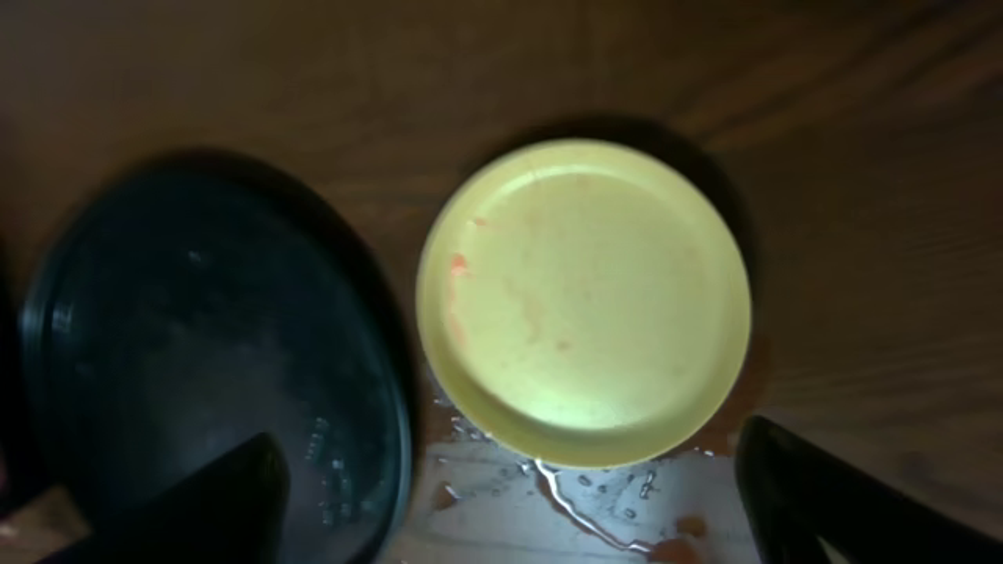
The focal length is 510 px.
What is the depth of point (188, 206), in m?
0.385
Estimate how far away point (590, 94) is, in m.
0.298
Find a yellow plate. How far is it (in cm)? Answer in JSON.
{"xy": [583, 282], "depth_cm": 31.0}
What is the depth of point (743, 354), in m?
0.271
